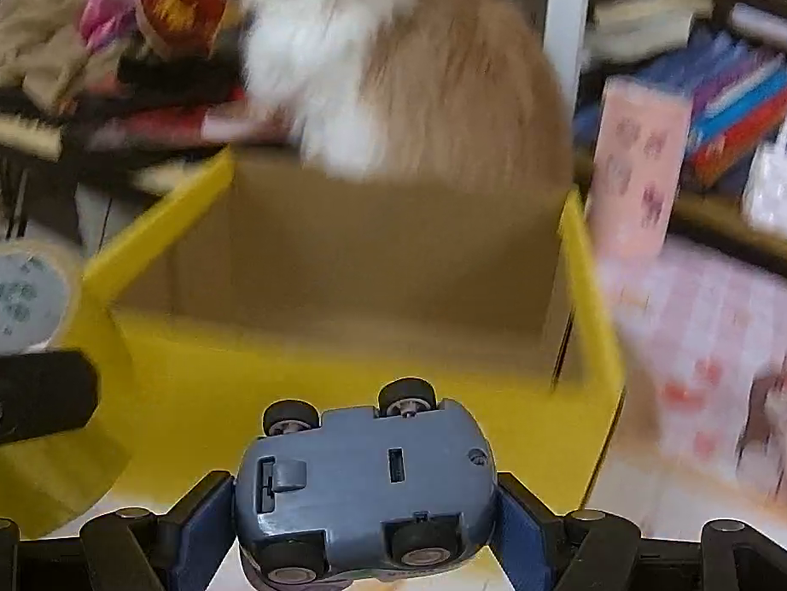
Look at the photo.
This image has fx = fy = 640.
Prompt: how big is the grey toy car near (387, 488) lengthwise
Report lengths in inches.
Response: My estimate is 2.0 inches.

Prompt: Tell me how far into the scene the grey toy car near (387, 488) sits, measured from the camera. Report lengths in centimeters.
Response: 12.0 centimeters from the camera.

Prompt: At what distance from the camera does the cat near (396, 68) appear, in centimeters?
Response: 50.5 centimeters, roughly.

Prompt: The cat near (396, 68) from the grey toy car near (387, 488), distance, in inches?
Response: approx 18.1 inches

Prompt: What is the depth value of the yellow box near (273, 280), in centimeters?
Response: Approximately 46.4 centimeters.

